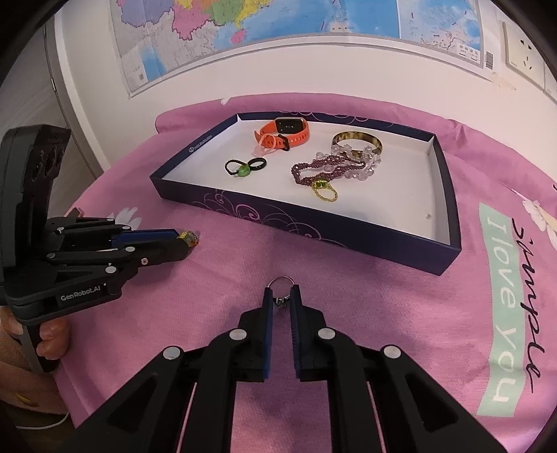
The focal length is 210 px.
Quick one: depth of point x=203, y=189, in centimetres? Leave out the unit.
17.3

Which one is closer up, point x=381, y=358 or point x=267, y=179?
point x=381, y=358

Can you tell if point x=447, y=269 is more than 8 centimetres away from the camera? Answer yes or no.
Yes.

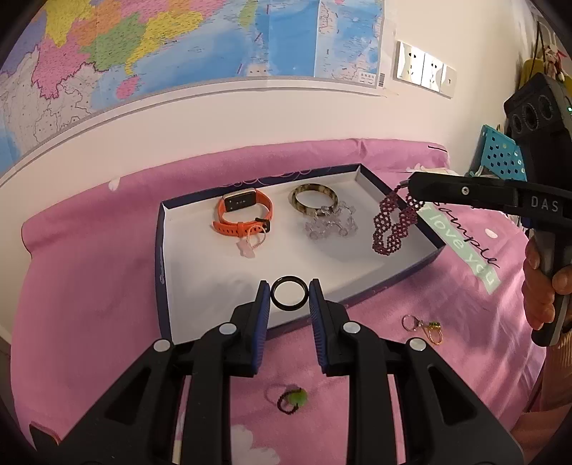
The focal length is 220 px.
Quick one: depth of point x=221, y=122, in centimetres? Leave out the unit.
28.6

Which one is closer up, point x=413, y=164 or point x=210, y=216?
point x=210, y=216

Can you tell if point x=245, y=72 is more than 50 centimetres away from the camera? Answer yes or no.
No.

